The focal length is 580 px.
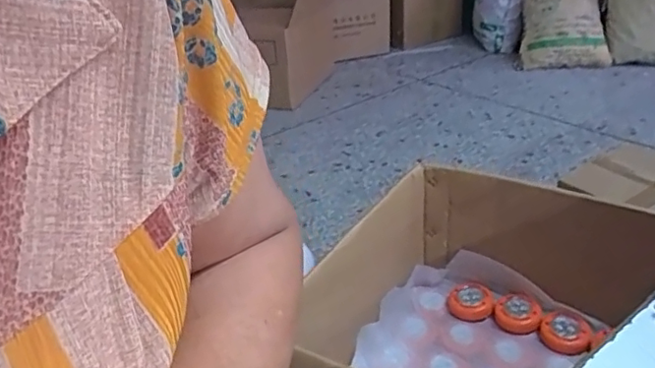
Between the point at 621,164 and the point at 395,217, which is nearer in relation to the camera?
the point at 395,217

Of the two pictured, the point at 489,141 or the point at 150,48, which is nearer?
the point at 150,48

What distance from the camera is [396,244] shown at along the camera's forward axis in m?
0.874

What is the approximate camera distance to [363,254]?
88.4cm

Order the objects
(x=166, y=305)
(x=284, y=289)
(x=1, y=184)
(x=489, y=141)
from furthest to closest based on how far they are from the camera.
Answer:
(x=489, y=141) > (x=284, y=289) > (x=166, y=305) > (x=1, y=184)

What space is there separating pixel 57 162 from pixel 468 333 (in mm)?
779

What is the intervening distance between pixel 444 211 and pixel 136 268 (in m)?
0.738

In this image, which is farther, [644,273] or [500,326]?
[500,326]

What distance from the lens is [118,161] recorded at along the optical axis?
0.668 feet

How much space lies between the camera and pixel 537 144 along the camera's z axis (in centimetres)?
231.9

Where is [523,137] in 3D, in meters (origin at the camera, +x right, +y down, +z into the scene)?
(0.795, -0.189, 2.362)

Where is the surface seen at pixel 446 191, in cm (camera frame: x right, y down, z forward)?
(18.2, 1.1, 88.6)

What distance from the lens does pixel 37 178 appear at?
0.596 ft

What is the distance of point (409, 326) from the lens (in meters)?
0.881

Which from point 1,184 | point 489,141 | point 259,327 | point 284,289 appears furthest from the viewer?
point 489,141

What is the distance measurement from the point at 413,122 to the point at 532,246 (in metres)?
1.673

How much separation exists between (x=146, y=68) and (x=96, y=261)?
0.069m

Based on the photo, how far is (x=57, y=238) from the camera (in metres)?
0.186

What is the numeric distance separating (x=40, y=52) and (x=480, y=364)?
29.96 inches

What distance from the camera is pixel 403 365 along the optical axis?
817mm

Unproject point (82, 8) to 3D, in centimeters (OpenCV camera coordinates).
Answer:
(-7.8, -5.6, 18.5)

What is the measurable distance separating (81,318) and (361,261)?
70.4cm

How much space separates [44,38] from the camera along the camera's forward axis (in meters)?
0.177
